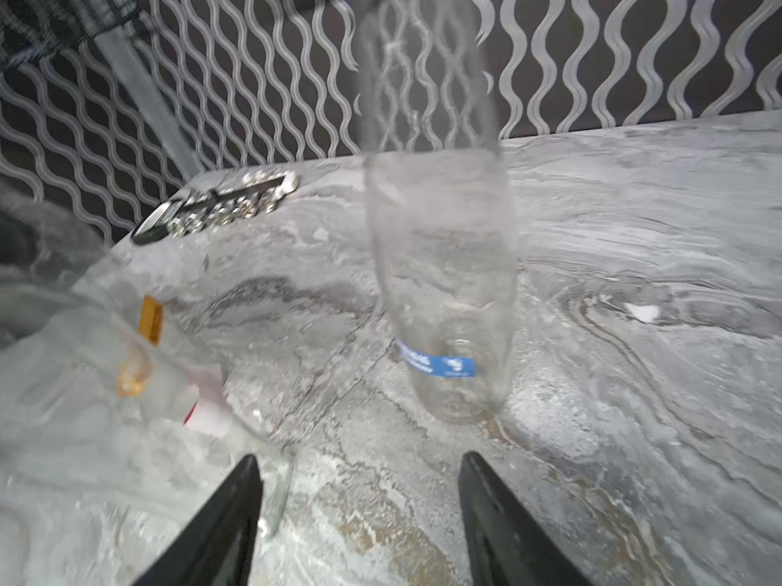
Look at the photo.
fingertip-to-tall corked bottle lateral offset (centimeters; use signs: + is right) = 1.5
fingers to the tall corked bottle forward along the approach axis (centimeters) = 6.5
